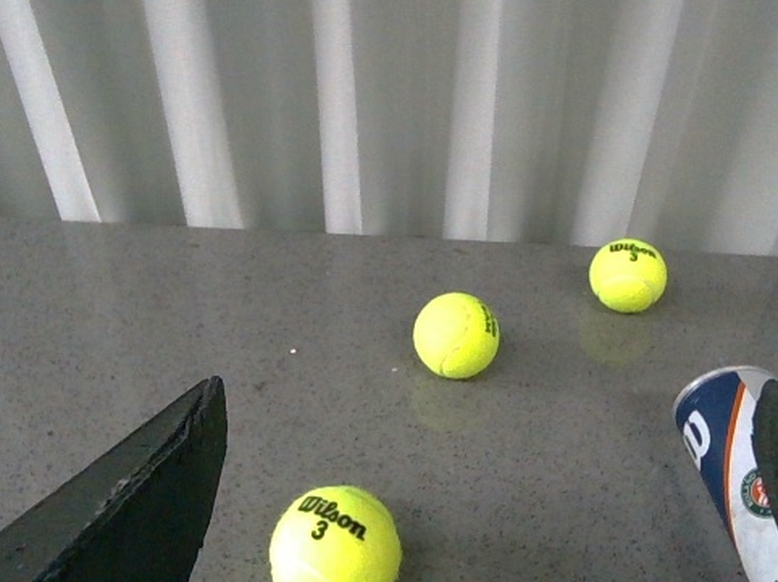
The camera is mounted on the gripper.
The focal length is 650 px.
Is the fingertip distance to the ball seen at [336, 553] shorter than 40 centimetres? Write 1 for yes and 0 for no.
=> 1
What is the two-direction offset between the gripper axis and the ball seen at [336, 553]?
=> left 5.2 centimetres, down 20.7 centimetres
